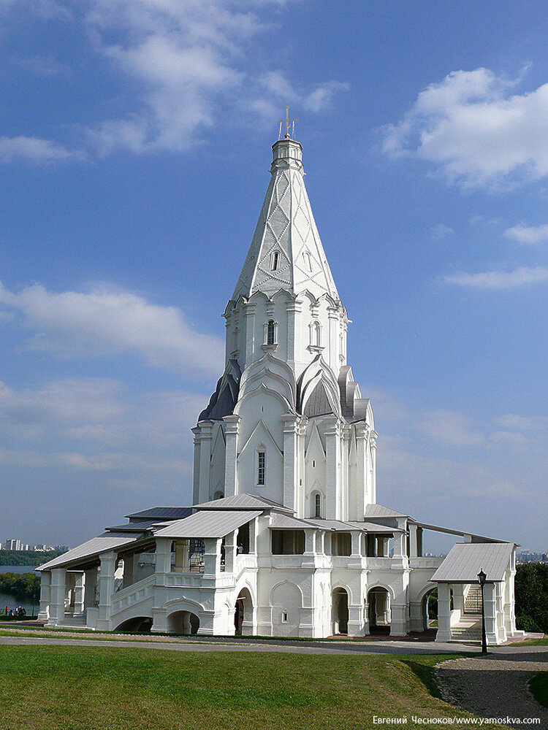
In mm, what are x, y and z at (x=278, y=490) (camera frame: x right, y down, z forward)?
(235, 6193, 34531)

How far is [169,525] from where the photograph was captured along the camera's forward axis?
96.8 ft

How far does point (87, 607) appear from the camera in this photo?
30.4 m

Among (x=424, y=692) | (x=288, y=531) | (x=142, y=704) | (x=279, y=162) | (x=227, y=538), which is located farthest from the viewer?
(x=279, y=162)

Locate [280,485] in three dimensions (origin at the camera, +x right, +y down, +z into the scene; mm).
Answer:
(307, 5946, 34562)

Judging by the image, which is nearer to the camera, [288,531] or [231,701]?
[231,701]

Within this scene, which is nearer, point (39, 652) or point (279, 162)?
point (39, 652)

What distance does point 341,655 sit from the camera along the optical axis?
685 inches

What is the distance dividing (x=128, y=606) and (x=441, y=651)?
12750mm

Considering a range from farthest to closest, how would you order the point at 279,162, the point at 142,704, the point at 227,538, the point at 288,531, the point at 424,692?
the point at 279,162, the point at 288,531, the point at 227,538, the point at 424,692, the point at 142,704

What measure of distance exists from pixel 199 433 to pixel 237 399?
315 cm

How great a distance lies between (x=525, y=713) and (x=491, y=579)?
1659 cm

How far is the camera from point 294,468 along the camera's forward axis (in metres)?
34.3

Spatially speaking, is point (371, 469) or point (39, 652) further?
point (371, 469)

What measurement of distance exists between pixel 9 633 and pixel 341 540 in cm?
1842

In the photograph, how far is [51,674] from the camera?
504 inches

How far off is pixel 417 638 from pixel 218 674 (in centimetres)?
1924

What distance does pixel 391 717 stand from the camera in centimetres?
1162

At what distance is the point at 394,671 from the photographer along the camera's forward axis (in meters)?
14.9

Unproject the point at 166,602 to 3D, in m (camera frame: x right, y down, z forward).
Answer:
(-4.17, 9.20, 27.02)

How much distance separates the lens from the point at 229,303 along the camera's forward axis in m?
40.1

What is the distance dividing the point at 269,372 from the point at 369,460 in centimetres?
757

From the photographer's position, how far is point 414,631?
108ft
